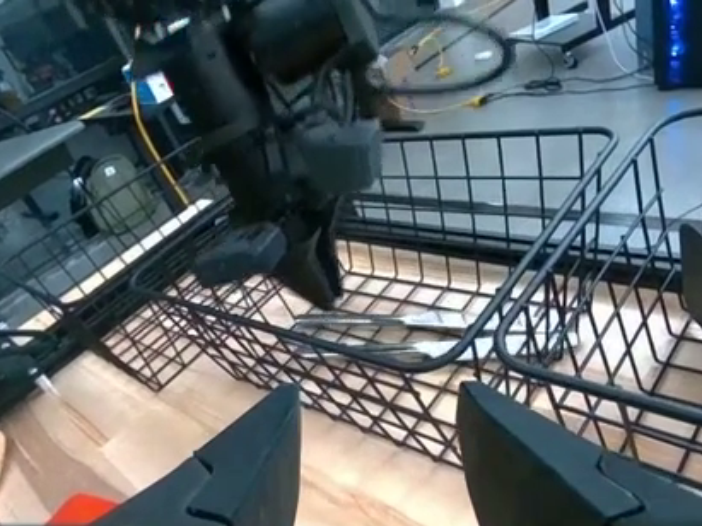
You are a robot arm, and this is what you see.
To reach the basket located at (668,374), the hand has to go right.
In the gripper's forward direction, the gap from the tips to the basket located at (668,374) measures 20.1 cm.
